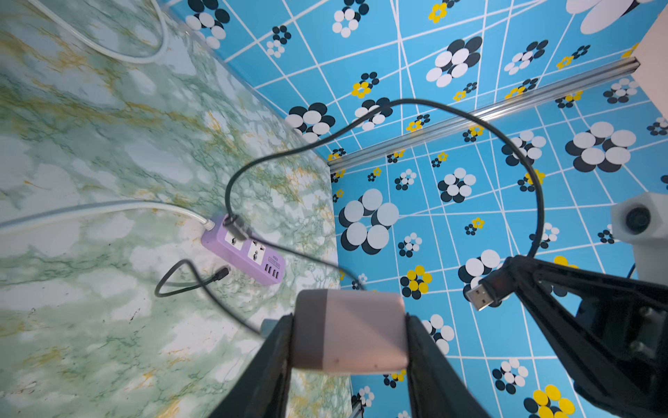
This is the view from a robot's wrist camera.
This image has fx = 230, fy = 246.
**Question:** camera to the pink charger at x=349, y=331 distance pls
Give it in inches.
**Answer:** 3.3 inches

**Question:** If you stretched a string from the pink charger at x=349, y=331 straight to pixel x=245, y=218, how long would it be? Give it in inches.
**Answer:** 15.7 inches

**Question:** Can you measure pixel x=456, y=81 to pixel x=331, y=192? Give it in inches.
**Answer:** 20.0 inches

**Question:** Could you tell me how far apart pixel x=480, y=107 and pixel x=350, y=312 really are? Give it in inches.
**Answer:** 34.7 inches

**Question:** Is pixel x=480, y=107 nearer the camera than pixel x=245, y=218, or is it the reverse?
**Answer:** Pixel x=245, y=218

**Question:** Tell me how far into the scene pixel x=456, y=81 sits, measured from the camera. Give it in inches.
**Answer:** 26.3 inches

